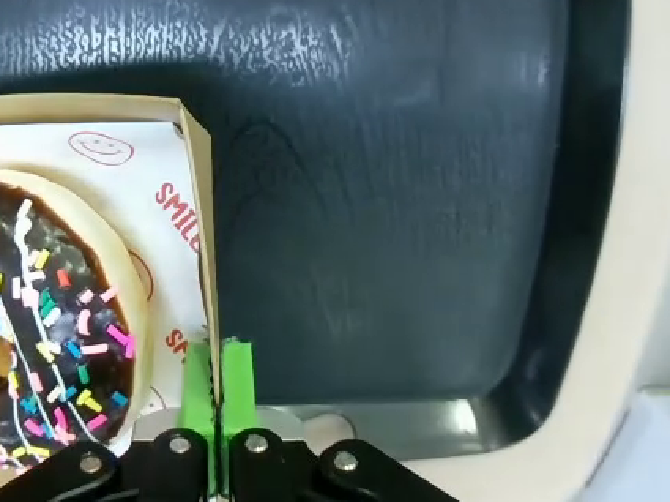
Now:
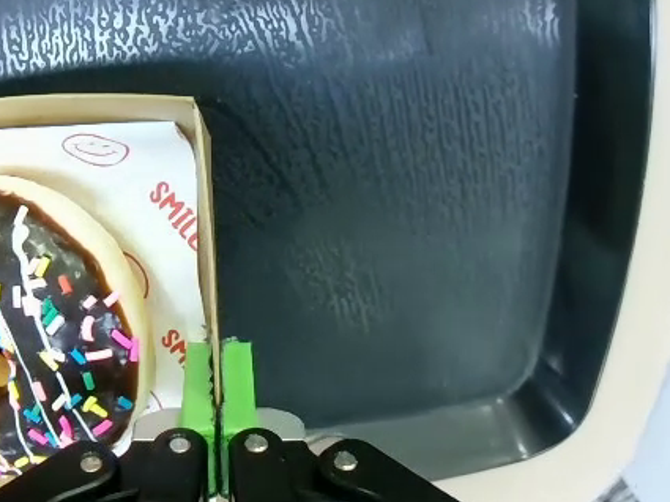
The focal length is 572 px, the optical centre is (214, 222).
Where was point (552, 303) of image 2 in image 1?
[526, 317]
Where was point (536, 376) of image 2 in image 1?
[510, 378]
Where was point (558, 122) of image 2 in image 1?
[541, 165]
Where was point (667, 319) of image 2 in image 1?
[627, 348]
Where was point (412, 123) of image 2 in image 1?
[422, 155]
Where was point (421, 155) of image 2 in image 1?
[427, 181]
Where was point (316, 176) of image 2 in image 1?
[342, 189]
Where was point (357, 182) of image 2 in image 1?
[373, 197]
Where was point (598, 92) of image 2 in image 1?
[575, 143]
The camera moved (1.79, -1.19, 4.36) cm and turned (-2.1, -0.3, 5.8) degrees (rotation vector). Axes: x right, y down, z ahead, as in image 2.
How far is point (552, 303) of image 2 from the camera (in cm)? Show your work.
Match in image 1: (526, 317)
Lens distortion: too large to triangulate
Depth ≈ 20.5 cm
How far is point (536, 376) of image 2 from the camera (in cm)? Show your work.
Match in image 1: (510, 378)
Lens distortion: too large to triangulate
Depth ≈ 21.6 cm
